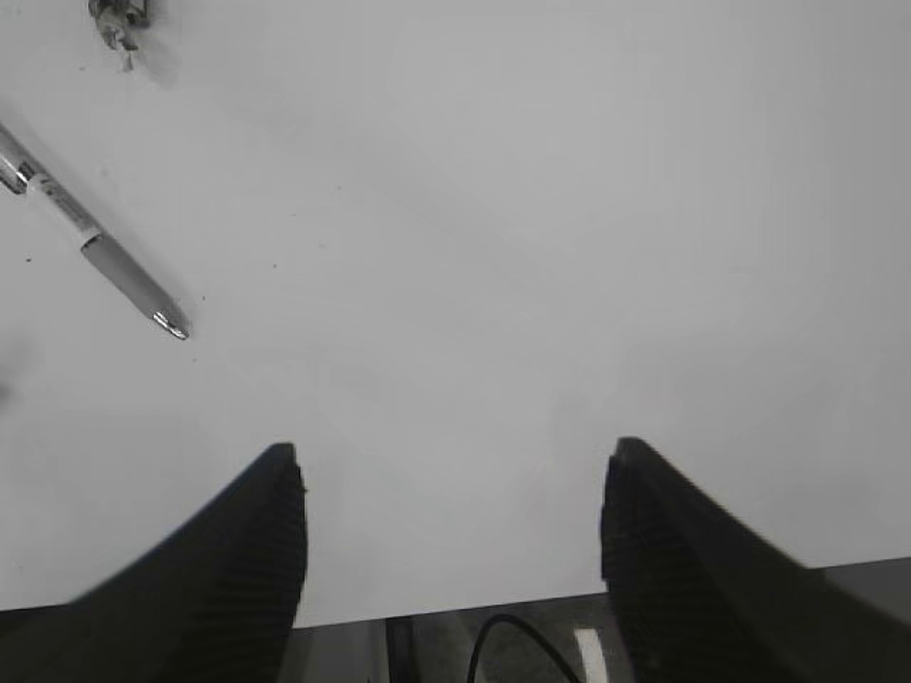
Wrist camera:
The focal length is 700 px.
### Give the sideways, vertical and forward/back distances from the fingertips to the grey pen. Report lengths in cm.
Left by 17.3 cm; up by 0.5 cm; forward by 19.3 cm.

